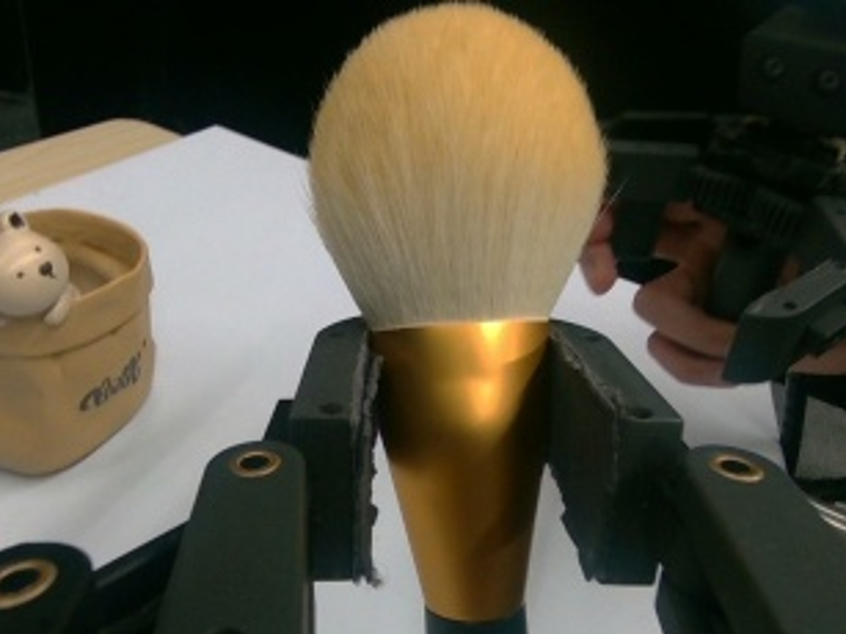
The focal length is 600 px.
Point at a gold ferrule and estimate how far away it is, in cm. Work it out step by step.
Location: (469, 445)
Edge pixels: (460, 323), (460, 621)
Apparent span = 621 − 323 = 298 px
True span ≈ 4.3 cm
Distance = focal length × true span ÷ apparent span = 600 × 4.3 ÷ 298 = 8.7 cm
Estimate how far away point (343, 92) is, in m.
0.08
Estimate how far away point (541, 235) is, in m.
0.08
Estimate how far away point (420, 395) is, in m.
0.08
